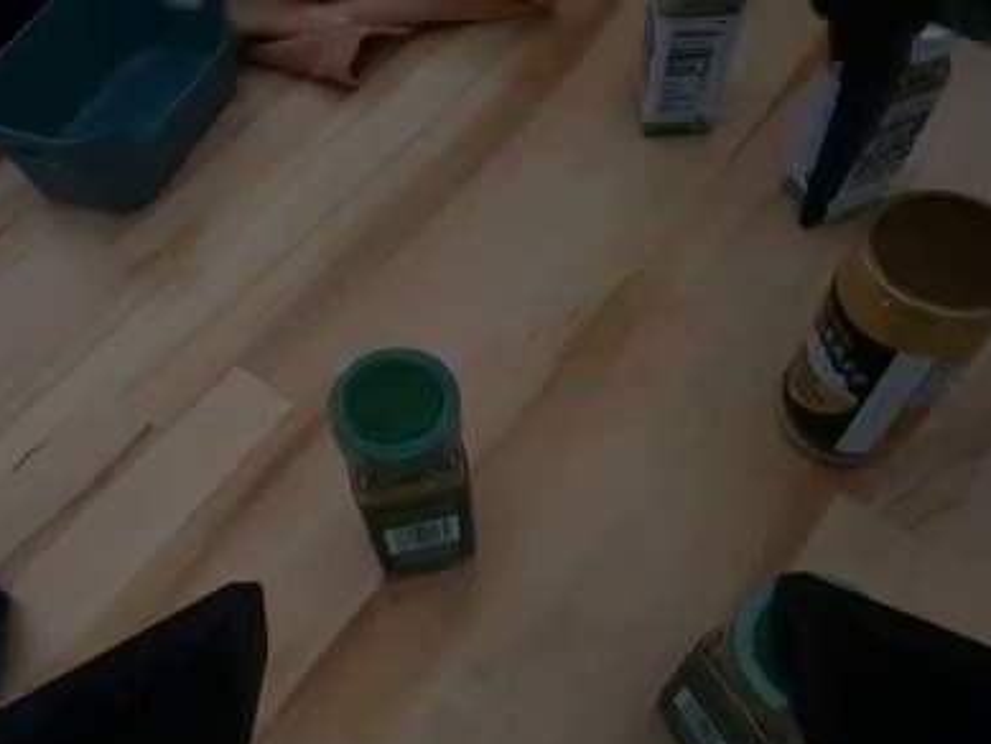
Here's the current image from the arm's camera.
If the image were spun half a turn in its own plane, would the lid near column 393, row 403 lie to the left or right of the tan-lidded spice jar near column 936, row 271? Return JSON.
Answer: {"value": "right"}
Excluding the object nearer the left edge of the view, which one remains, the lid or the tan-lidded spice jar? Return JSON.
Answer: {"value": "the tan-lidded spice jar"}
